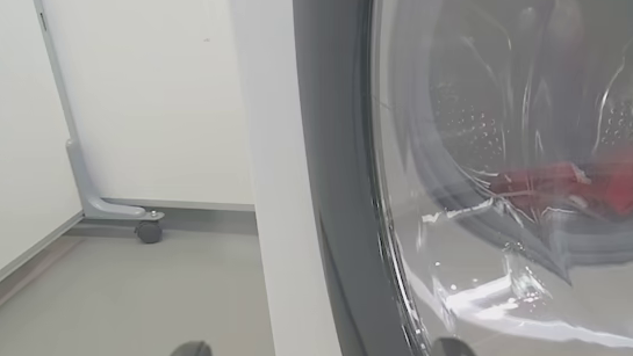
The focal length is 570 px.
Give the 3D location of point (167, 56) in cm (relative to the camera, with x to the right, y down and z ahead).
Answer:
(-26.5, -21.0, 103.4)

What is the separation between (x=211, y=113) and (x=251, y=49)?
63.7 centimetres

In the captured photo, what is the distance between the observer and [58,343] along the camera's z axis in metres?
0.866

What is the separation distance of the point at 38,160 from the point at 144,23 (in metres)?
0.333

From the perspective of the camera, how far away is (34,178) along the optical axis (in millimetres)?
1071

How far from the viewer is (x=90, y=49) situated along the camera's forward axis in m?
1.067

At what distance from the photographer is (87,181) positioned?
118.0cm

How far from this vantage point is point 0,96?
3.260ft

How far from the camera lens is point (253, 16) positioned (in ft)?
1.397

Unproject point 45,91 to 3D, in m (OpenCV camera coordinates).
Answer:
(-0.513, -0.161, 1.089)

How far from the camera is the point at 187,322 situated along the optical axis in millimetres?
894

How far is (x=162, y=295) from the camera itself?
0.978 meters

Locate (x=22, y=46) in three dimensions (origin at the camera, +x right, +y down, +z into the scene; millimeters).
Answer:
(-526, -231, 1036)

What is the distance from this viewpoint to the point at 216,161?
109.4 centimetres
